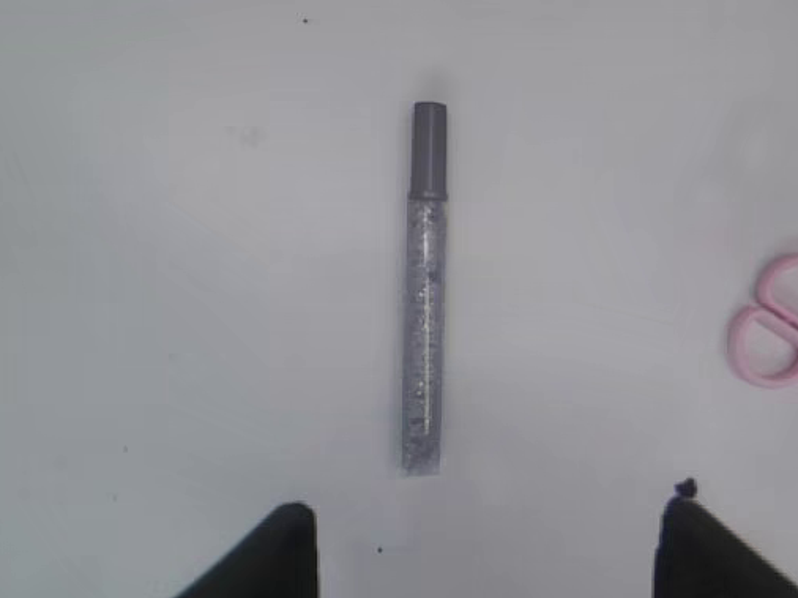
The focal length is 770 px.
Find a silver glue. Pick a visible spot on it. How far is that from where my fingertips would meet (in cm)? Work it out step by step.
Where the fingertips would meet: at (489, 582), depth ≈ 12.0 cm
Silver glue: at (426, 284), depth ≈ 26.5 cm
Forward = object depth − fingertip depth = 26.5 − 12.0 = 14.5 cm
Right of the fingertips ≈ -1.8 cm
Down from the fingertips ≈ -5.9 cm
Total distance = √(forward² + right² + down²) = √(14.5² + (-1.8)² + (-5.9)²) = 15.8 cm
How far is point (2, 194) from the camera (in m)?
0.254
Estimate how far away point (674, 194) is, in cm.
28.5
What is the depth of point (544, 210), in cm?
27.9
